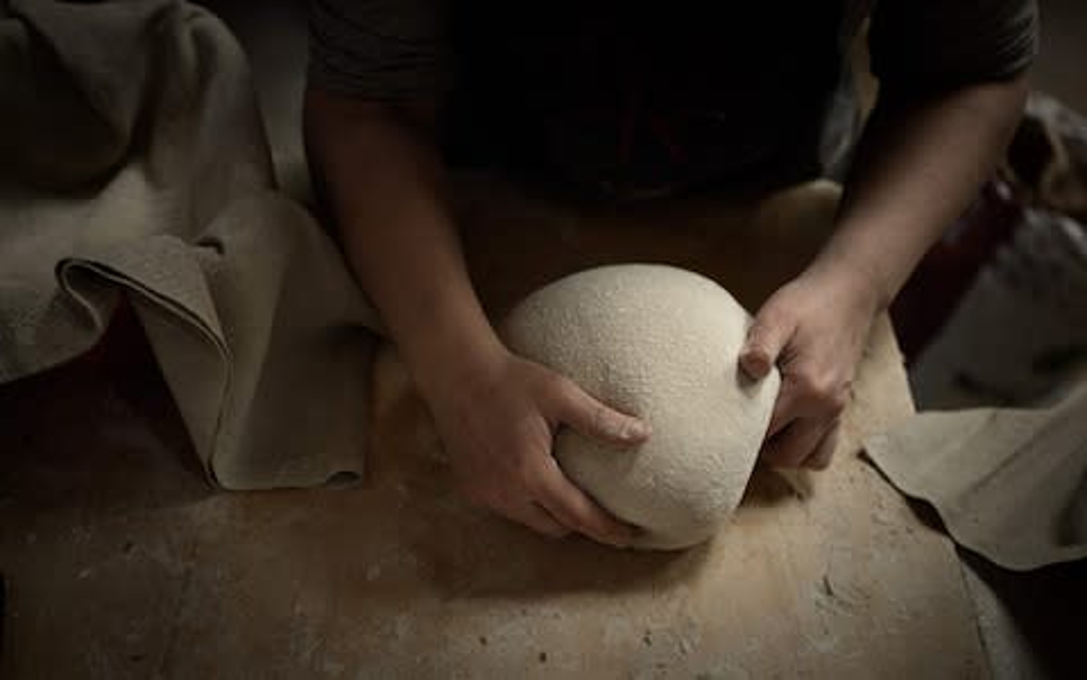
(1) Estimate the distance between the camera and pixel (836, 529). Report lengths in meters. No need to be exact. Just the number.
Solution: 1.06
(2) Compare the depth of the round bread dough and pixel (82, 139); which is closer to the camera?
Solution: round bread dough
(3) How far do you reckon pixel (836, 529) is from pixel (82, 139)? Report lengths in meters. No need to be exact. Just the number.
Solution: 0.74
